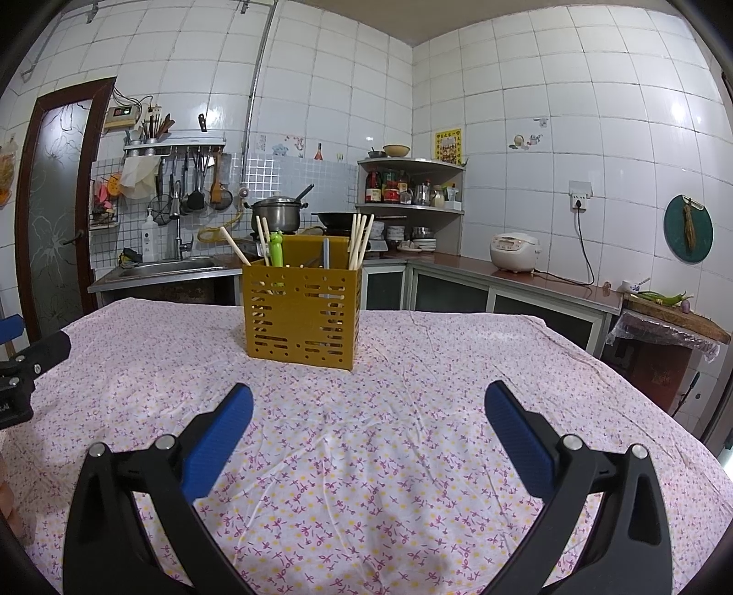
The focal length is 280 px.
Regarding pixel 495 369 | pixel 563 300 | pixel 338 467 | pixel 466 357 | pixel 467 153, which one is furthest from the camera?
pixel 467 153

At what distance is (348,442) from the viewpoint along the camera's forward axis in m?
0.229

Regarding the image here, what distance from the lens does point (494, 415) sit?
0.090 meters

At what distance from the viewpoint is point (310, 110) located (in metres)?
1.522

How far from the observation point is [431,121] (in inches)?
74.05

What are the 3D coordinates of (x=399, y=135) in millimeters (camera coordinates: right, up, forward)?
(258, 1334, 1998)

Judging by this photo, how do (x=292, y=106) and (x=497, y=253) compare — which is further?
(x=292, y=106)

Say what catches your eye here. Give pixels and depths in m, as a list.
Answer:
- green-handled utensil [276, 250]: 0.386 m
- rice cooker [514, 252]: 1.226 m

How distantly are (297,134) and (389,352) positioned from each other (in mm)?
1653

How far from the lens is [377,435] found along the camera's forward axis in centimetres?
24.0

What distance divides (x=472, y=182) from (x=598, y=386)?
5.733ft

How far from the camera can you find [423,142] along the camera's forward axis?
199.4 cm

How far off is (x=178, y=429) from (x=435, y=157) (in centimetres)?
222.1

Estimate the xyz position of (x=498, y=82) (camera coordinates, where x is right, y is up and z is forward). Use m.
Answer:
(0.903, 1.499, 1.346)

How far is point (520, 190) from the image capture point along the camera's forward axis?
1456 mm

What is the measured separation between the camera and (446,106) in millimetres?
1734

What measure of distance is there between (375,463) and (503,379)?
22.4 centimetres

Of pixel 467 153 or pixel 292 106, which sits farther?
pixel 467 153
